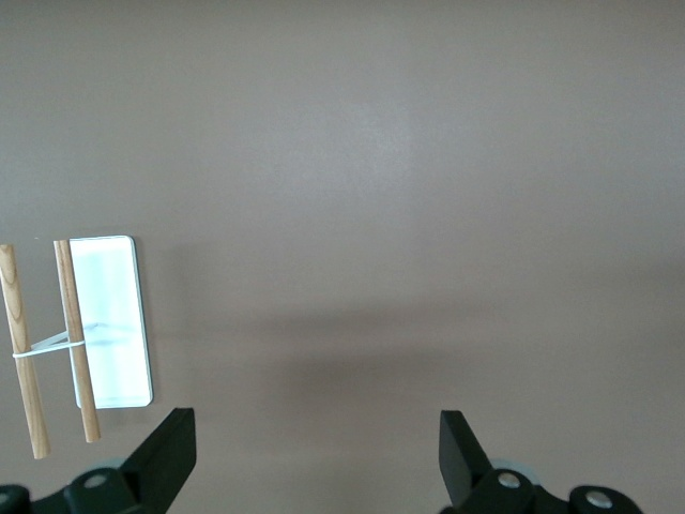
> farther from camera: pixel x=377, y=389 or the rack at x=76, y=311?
I'd go with pixel x=377, y=389.
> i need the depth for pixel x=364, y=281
0.556 metres.
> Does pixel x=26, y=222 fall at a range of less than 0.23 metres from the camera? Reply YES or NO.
NO
